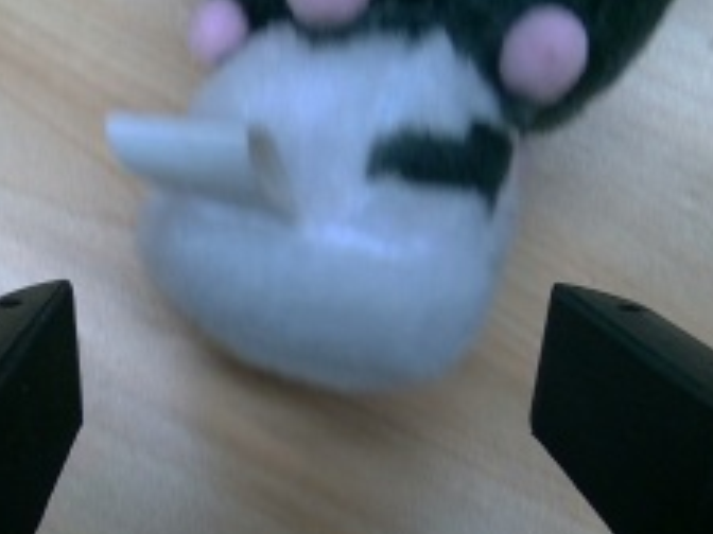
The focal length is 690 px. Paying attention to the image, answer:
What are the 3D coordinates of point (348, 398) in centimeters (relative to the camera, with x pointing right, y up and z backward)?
(-0.2, -2.6, -13.5)

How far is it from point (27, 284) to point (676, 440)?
0.113m

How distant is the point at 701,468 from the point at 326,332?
41 mm

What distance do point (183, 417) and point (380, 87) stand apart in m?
0.081

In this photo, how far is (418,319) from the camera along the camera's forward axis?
8.6cm

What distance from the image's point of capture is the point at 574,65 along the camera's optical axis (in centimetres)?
8.9

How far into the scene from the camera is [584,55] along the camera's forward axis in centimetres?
9.0

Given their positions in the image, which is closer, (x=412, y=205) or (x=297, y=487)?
(x=412, y=205)

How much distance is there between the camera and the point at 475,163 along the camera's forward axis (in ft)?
0.283

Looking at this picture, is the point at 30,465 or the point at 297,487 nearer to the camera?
the point at 30,465

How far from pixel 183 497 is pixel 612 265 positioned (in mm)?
94

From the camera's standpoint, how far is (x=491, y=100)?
0.089 meters

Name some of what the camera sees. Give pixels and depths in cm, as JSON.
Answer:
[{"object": "plush toy", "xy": [374, 192], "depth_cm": 8.1}]

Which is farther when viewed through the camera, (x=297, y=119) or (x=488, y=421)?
(x=488, y=421)

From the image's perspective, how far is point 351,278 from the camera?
8.2cm

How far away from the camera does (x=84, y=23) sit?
12.8cm

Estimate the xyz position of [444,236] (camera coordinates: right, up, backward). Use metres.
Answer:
(0.010, 0.003, -0.085)

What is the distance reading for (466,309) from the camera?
9.0cm
